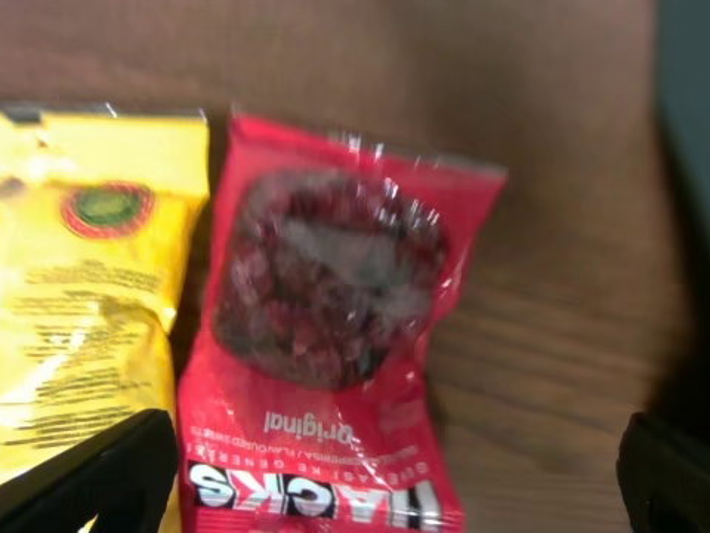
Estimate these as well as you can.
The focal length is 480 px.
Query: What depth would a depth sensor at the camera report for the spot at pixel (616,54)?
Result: It's 0.233 metres away.
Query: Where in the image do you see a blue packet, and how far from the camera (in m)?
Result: I can't find the blue packet in this picture.
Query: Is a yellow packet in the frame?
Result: yes
